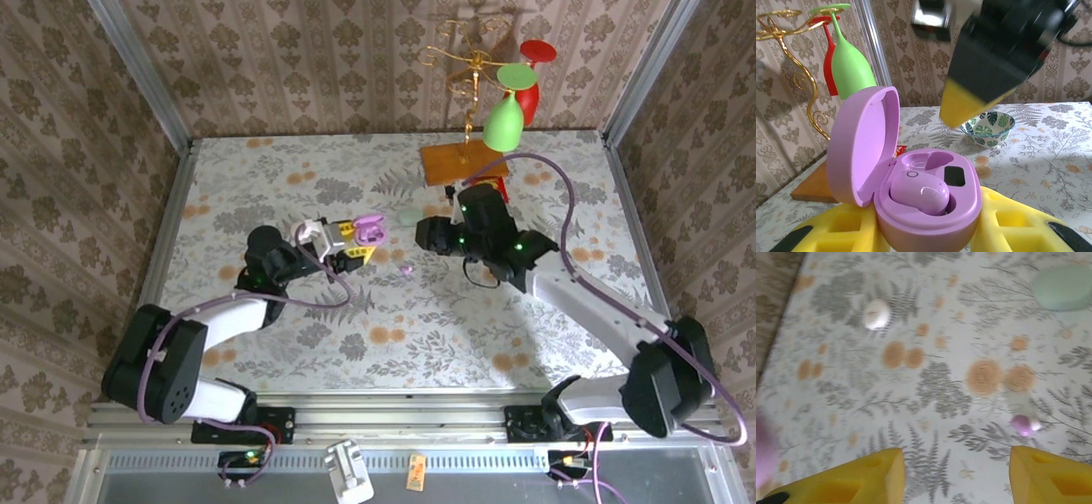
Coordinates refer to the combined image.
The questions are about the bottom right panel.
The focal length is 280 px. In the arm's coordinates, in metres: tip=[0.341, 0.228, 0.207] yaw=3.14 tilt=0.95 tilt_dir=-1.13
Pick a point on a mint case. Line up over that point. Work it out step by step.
Mint case: at (1065, 287)
Going straight down, the gripper lands at: (1067, 462)
Offset right in the picture: about 0.030 m
Offset up in the picture: about 0.156 m
Picture right, in the arm's axes = (cos(yaw), sin(yaw)) = (cos(3.14), sin(3.14)) = (-1.000, 0.002)
Picture up, in the arm's axes = (-sin(yaw), cos(yaw)) = (-0.002, -1.000)
Move = offset right * picture right + offset up * picture up = 0.030 * (-1.000, 0.002) + 0.156 * (-0.002, -1.000) = (-0.030, -0.156) m
Goal = tip + move = (0.341, 0.228) + (-0.030, -0.156) = (0.311, 0.072) m
Length of the move = sqrt((-0.030)^2 + (-0.156)^2) = 0.159 m
Lined up before moving (within 0.02 m)? 0.159 >= 0.02, so no
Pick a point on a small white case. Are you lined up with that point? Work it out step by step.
Small white case: at (876, 314)
Going straight down, the gripper lands at: (1067, 462)
Offset right in the picture: about -0.226 m
Offset up in the picture: about 0.210 m
Picture right, in the arm's axes = (cos(yaw), sin(yaw)) = (cos(3.14), sin(3.14)) = (-1.000, 0.002)
Picture up, in the arm's axes = (-sin(yaw), cos(yaw)) = (-0.002, -1.000)
Move = offset right * picture right + offset up * picture up = -0.226 * (-1.000, 0.002) + 0.210 * (-0.002, -1.000) = (0.226, -0.210) m
Goal = tip + move = (0.341, 0.228) + (0.226, -0.210) = (0.567, 0.018) m
Length of the move = sqrt(0.226^2 + (-0.210)^2) = 0.309 m
Lined up (within 0.02 m)? 0.309 >= 0.02, so no
